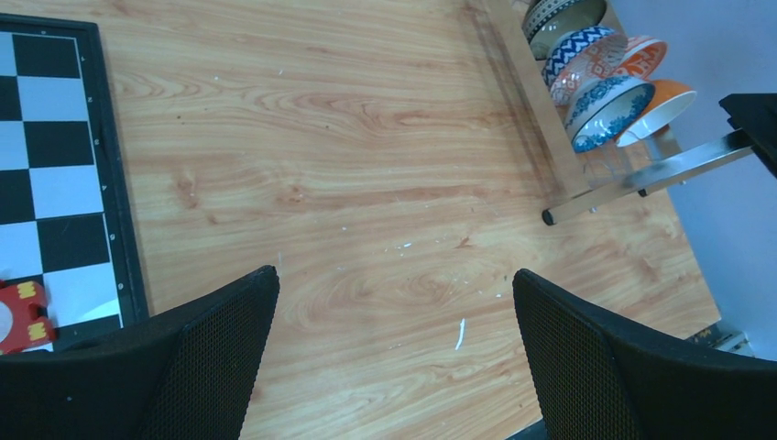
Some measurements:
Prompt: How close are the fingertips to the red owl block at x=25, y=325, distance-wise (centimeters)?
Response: 22.4

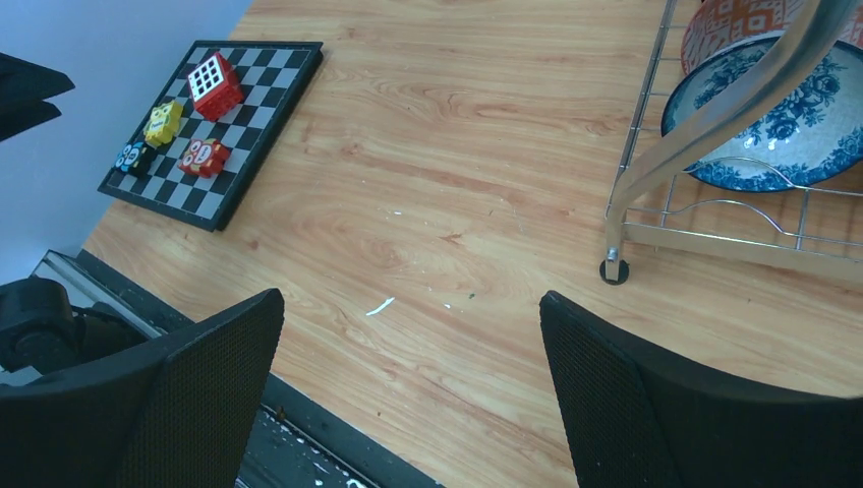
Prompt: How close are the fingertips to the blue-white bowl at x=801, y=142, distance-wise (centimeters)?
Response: 32.8

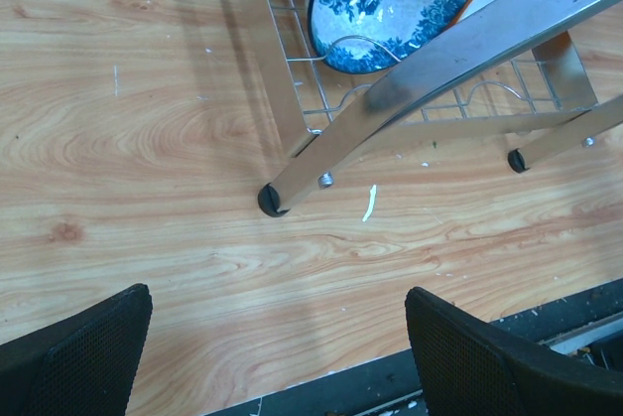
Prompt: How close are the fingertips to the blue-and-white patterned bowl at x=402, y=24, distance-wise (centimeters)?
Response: 24.8

